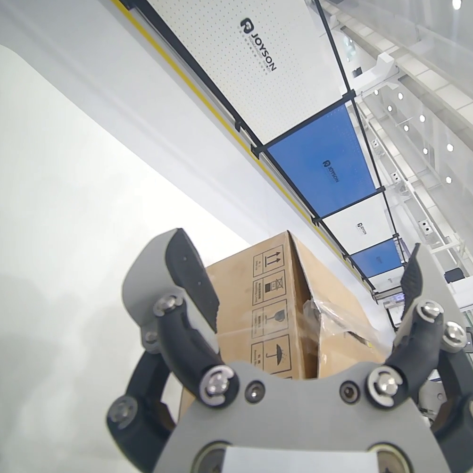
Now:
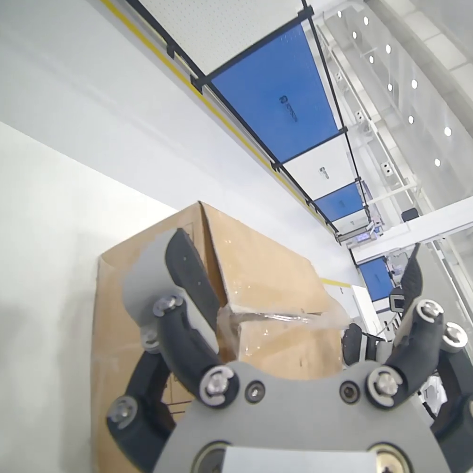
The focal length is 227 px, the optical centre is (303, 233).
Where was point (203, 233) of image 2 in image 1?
[290, 252]
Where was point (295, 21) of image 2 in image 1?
[340, 102]
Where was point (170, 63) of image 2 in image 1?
[236, 135]
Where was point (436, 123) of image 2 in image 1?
out of view
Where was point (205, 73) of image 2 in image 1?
[263, 143]
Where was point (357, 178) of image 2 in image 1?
[395, 234]
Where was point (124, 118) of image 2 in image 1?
[199, 176]
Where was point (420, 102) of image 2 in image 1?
[457, 164]
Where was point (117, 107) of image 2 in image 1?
[195, 167]
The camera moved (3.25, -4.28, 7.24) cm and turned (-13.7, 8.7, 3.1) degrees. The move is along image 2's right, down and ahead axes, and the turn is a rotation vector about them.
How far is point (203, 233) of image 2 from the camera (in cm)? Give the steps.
Same point in image 1: (290, 252)
Lens distortion: small
Without the rotation = (290, 252) rotated by (13.7, -8.7, -3.1) degrees = (254, 199)
Shift in x = 254 - 203 = 51 px
Pixels from centre = 254 - 303 = -49 px
Depth = (focal length × move right - pixels from centre × move ahead) / shift = (227 × 3.25 - (-49) × 7.24) / 51 = (737.75 - (-354.76)) / 51 = 1092.51 / 51 = 21.4 cm
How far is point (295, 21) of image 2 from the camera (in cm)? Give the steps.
Same point in image 1: (340, 102)
Lens distortion: too large to triangulate
Depth by eye ≈ 174.6 cm
